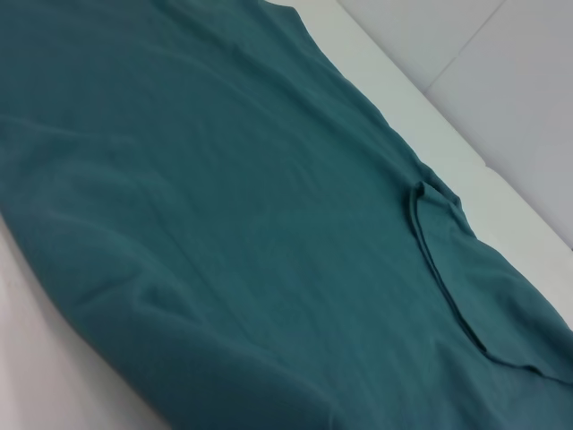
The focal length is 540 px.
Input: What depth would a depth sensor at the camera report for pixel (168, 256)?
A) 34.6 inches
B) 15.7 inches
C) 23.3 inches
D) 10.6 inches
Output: D
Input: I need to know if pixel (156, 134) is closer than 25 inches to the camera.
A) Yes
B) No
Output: A
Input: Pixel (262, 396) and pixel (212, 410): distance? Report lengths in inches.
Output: 0.9 inches
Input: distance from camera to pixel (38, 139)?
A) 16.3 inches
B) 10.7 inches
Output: B
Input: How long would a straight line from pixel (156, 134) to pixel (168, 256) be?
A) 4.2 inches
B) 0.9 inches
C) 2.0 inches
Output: A
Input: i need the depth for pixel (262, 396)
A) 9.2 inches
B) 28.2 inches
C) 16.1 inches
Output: A
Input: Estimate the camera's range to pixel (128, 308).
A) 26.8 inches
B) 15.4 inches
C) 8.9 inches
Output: C
